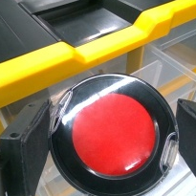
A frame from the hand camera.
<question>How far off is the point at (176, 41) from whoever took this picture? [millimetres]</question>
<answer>183 millimetres</answer>
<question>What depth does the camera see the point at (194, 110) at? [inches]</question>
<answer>3.5 inches</answer>
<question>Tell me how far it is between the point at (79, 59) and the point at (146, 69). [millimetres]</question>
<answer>52 millimetres</answer>
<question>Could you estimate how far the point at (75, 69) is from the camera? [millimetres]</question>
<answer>130 millimetres</answer>
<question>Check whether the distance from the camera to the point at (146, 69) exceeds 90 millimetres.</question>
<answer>yes</answer>
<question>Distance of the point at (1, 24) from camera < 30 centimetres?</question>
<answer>yes</answer>
